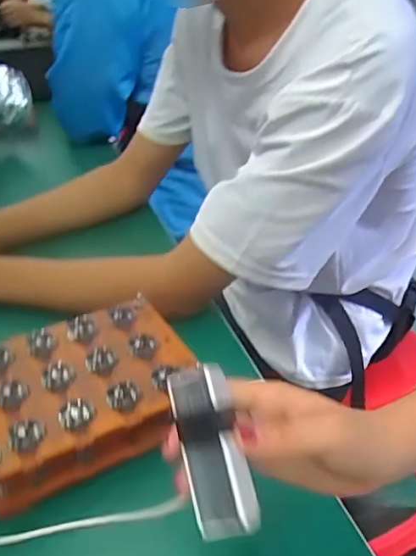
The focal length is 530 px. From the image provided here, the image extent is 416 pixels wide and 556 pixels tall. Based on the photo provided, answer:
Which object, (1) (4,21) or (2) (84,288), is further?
(1) (4,21)

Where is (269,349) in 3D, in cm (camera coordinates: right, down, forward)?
(8.0, 9.5, 70.4)

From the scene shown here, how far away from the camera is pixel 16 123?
103.1 cm

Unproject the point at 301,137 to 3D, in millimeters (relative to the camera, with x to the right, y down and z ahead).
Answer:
(81, -122, 479)

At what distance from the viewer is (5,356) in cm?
46.6

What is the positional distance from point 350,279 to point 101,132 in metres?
0.634

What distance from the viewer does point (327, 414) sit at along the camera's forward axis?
29.6 cm

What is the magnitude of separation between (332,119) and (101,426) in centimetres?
31.9

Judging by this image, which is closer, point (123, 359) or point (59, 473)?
point (59, 473)

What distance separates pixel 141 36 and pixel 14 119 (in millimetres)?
286

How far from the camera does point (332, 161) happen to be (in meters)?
0.479

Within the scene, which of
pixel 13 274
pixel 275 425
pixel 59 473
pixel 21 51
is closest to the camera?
pixel 275 425

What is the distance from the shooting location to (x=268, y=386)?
30.9 centimetres

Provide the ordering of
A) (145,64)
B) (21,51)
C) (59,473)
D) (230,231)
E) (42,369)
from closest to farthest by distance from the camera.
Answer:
(59,473) → (42,369) → (230,231) → (145,64) → (21,51)

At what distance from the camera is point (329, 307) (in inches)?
27.31

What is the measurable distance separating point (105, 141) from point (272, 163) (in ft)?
2.097

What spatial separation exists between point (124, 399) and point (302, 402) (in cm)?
17.2

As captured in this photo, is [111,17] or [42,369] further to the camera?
[111,17]

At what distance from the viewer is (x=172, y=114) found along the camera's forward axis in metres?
0.751

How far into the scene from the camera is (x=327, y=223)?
0.521 metres

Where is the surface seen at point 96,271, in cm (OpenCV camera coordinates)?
(-12.5, -0.7, 59.2)

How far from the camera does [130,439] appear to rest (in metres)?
0.423

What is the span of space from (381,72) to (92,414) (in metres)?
0.362
